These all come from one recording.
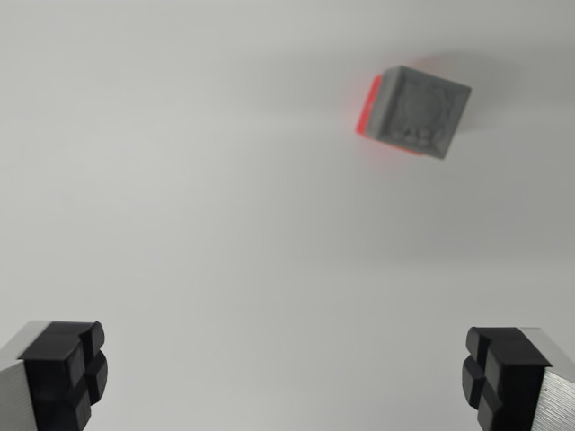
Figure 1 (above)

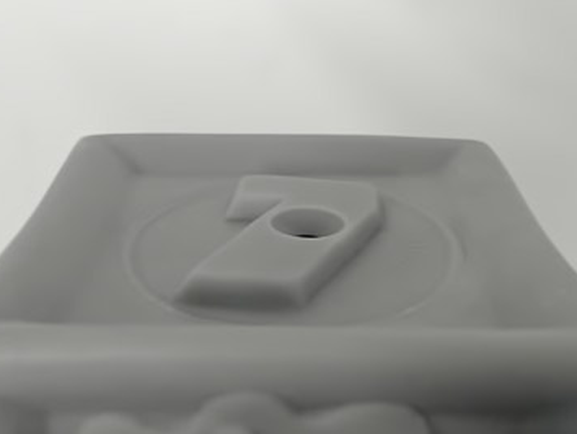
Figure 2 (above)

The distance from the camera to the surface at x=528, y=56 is 236 millimeters.
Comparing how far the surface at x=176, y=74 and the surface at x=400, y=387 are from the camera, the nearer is the surface at x=400, y=387.
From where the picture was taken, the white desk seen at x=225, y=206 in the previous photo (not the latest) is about 456 millimeters away.
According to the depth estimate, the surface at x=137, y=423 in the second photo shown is 72 millimeters from the camera.
